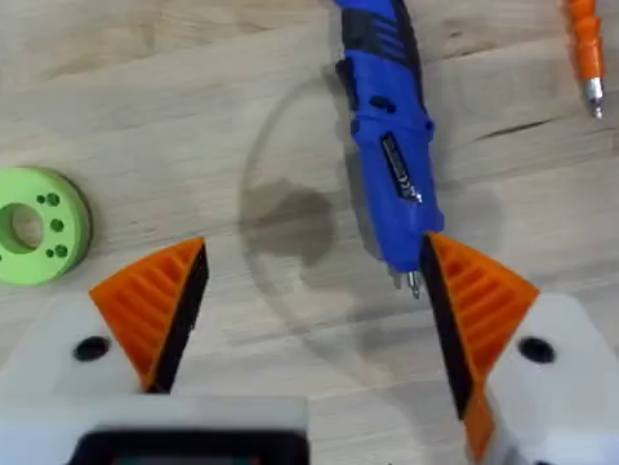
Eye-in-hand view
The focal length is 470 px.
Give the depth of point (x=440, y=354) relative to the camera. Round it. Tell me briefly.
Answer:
About 15 inches from the camera.
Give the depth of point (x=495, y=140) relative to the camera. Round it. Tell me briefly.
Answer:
About 14 inches from the camera.
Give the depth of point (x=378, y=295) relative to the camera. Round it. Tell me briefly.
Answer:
About 15 inches from the camera.
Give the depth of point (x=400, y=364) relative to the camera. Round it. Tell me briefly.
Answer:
About 15 inches from the camera.
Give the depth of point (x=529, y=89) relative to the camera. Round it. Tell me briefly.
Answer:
About 14 inches from the camera.
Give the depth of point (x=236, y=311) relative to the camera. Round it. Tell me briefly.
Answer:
About 15 inches from the camera.
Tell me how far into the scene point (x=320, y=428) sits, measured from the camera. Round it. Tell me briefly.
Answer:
About 15 inches from the camera.
